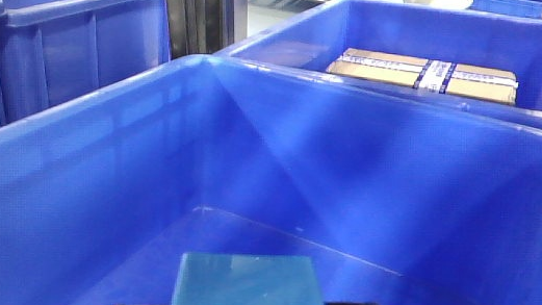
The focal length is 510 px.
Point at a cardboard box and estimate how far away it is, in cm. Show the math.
Position in the image: (463, 79)
Opposite edges: (338, 58), (516, 89)
Apparent size = √((516 - 338)² + (89 - 58)²) = 181 px
True size ≈ 24.6 cm
Distance = focal length × true size / apparent size = 510 × 24.6 / 181 = 69.3 cm
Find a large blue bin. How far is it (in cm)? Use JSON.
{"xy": [428, 213], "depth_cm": 44.0}
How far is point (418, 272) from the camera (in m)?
0.462
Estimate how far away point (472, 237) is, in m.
0.431
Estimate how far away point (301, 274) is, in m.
0.109
